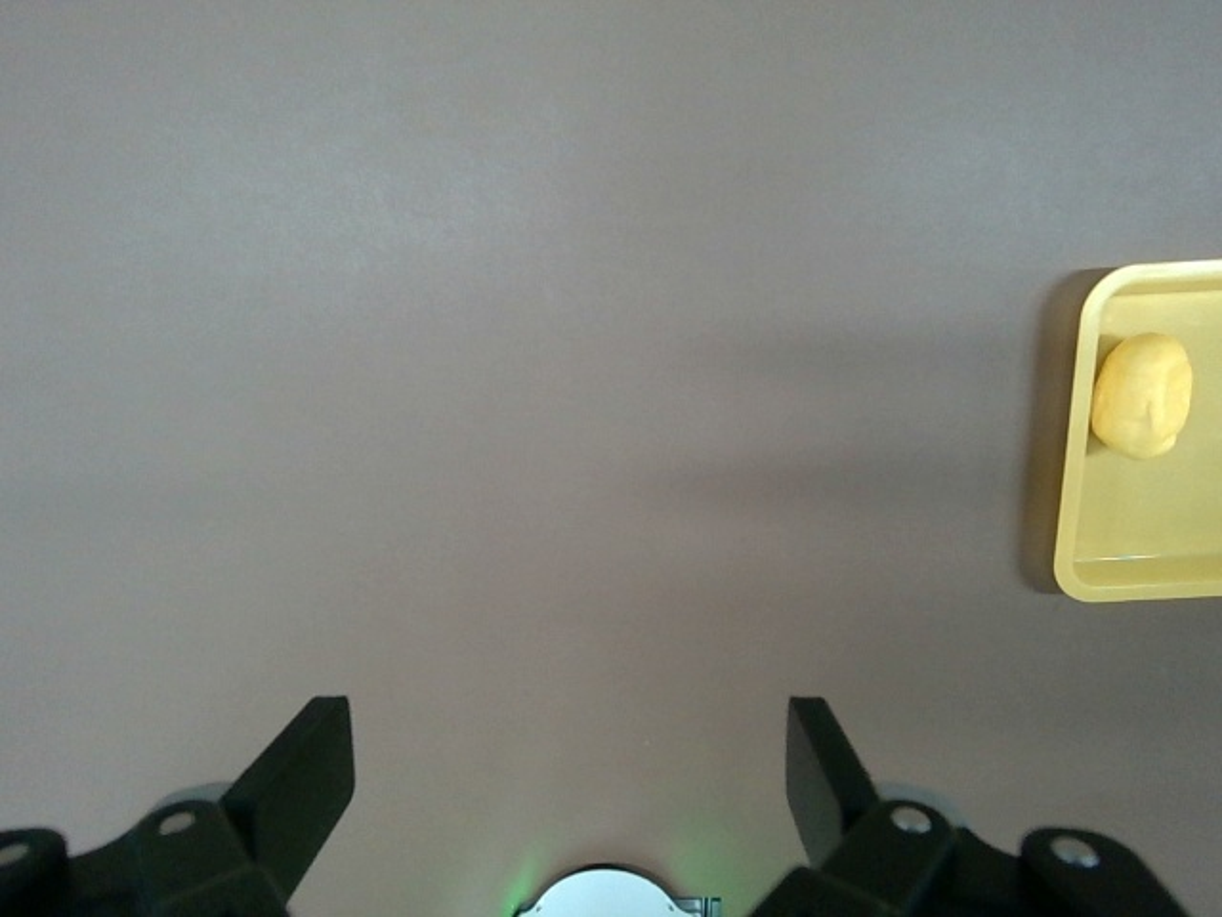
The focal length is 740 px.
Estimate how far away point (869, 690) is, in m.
0.63
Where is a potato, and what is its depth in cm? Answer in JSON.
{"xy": [1140, 396], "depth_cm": 51.1}
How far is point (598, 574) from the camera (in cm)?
60.3
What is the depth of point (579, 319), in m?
0.56
